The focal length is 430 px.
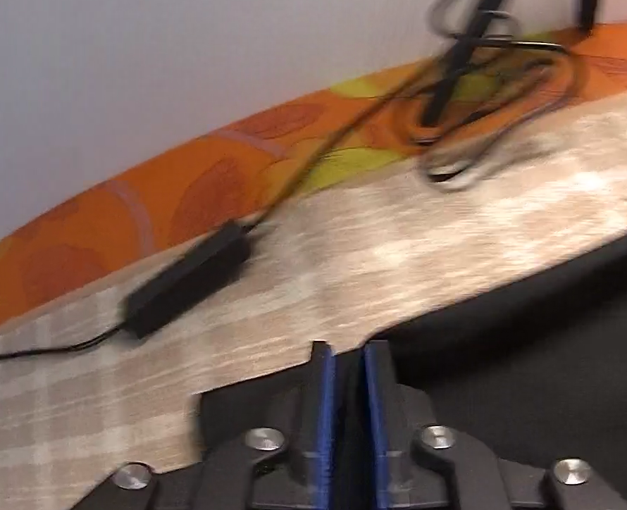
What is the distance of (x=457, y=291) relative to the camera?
15.3cm

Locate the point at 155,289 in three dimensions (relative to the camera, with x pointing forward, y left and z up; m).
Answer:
(0.181, 0.070, -0.015)

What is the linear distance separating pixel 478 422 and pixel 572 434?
3.2 centimetres

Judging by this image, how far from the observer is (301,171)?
211mm

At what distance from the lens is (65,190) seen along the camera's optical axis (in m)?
0.265

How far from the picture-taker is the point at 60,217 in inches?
10.28

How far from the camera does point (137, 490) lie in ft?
0.211

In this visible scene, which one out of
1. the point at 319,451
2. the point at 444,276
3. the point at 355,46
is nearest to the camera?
the point at 319,451

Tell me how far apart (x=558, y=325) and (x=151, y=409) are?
15.9 centimetres

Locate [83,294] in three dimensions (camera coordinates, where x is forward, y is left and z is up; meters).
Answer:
(0.210, 0.124, -0.022)

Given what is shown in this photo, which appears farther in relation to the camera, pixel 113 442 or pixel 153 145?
pixel 153 145

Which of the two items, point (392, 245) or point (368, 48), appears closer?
point (392, 245)

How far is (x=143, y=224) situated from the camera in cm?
23.1

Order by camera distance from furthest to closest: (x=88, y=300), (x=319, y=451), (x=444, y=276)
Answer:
(x=88, y=300) → (x=444, y=276) → (x=319, y=451)

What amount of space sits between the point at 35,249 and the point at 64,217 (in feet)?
0.100

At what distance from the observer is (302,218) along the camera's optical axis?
19.1cm

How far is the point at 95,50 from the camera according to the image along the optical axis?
20.0 centimetres

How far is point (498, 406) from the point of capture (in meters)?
0.123

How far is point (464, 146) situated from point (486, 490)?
163 millimetres

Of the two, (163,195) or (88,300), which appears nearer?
(88,300)

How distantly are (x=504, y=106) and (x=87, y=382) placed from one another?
0.249m

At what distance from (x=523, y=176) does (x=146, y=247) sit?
18.9 centimetres

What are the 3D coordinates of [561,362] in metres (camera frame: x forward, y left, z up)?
(0.124, -0.082, -0.037)
